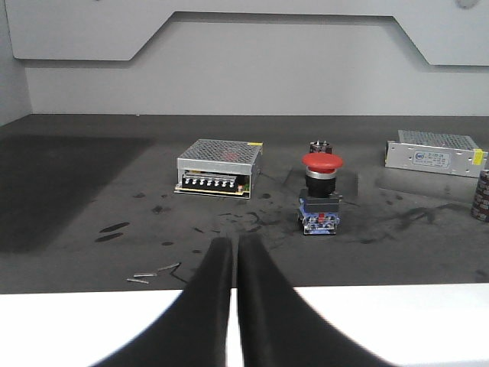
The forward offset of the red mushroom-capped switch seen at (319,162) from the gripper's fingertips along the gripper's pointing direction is 22.9 centimetres.
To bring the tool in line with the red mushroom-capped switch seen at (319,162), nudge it right.
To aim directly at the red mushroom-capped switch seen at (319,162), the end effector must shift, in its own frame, down.
